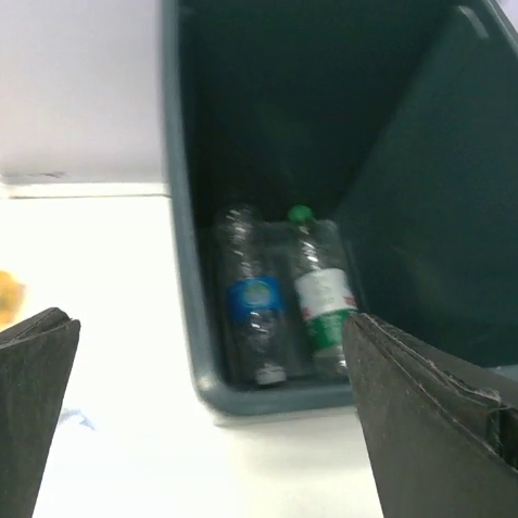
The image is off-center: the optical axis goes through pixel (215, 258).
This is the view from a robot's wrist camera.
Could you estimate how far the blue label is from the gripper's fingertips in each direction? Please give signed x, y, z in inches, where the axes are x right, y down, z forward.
(1.8, 1.0, 15.5)
